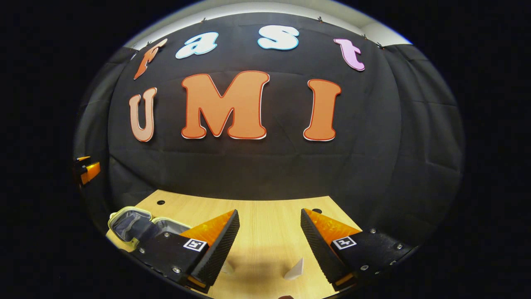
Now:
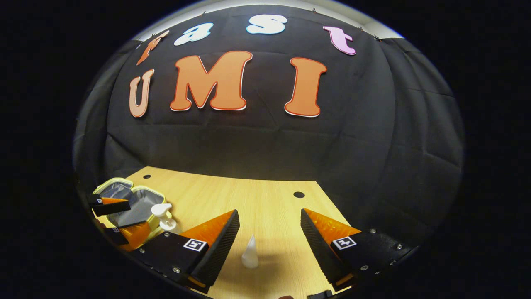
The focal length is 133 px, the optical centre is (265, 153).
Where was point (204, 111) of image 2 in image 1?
[220, 139]
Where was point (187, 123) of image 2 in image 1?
[203, 152]
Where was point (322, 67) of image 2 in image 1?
[337, 88]
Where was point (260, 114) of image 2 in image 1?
[279, 141]
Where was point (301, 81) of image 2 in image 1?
[319, 105]
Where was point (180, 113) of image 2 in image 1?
[193, 141]
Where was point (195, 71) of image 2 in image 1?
[206, 93]
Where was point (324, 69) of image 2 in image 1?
[339, 90]
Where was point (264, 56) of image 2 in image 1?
[280, 77]
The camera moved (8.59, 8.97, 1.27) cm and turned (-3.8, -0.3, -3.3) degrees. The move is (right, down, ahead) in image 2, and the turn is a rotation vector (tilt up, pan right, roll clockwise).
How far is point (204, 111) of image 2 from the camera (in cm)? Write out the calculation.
Same point in image 1: (220, 139)
Lens distortion: too large to triangulate
Depth ≈ 49.0 cm
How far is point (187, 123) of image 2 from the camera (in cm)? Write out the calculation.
Same point in image 1: (203, 152)
Lens distortion: too large to triangulate
Depth ≈ 50.8 cm
